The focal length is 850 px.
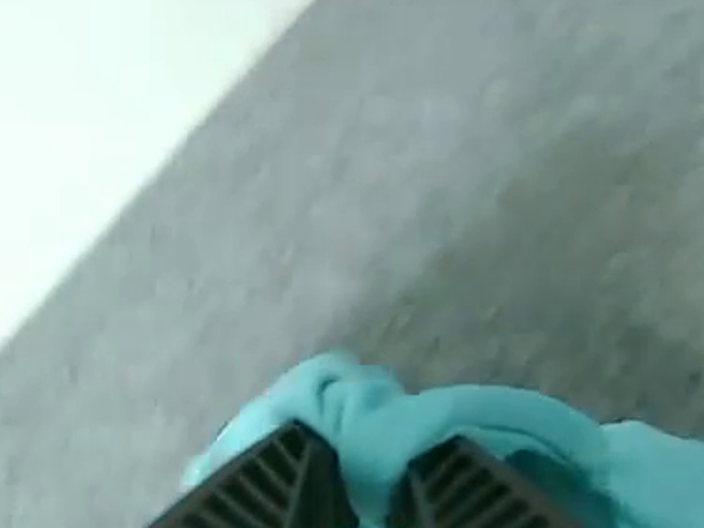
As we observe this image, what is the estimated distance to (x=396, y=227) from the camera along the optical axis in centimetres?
34.7

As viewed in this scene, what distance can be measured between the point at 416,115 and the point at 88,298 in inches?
6.57

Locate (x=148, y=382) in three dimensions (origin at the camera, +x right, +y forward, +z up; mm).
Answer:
(-86, 369, -51)

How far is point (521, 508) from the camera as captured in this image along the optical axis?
0.345 ft

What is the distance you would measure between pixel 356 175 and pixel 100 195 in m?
0.124

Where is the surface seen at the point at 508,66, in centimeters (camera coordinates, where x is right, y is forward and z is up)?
(6.4, 34.5, 8.1)

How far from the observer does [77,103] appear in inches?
16.03

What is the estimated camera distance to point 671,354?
1.009 ft

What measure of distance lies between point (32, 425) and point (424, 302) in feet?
0.596

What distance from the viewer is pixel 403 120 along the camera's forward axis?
0.354m

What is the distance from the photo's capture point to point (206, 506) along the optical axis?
10.7cm

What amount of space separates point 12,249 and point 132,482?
0.125 metres

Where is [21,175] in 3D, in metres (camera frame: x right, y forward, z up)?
(-0.154, 0.410, 0.041)

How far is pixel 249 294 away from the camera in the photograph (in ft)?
1.188

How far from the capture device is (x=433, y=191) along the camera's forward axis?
345mm

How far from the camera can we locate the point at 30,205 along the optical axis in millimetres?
406

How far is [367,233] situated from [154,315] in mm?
101

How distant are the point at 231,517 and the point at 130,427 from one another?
275mm
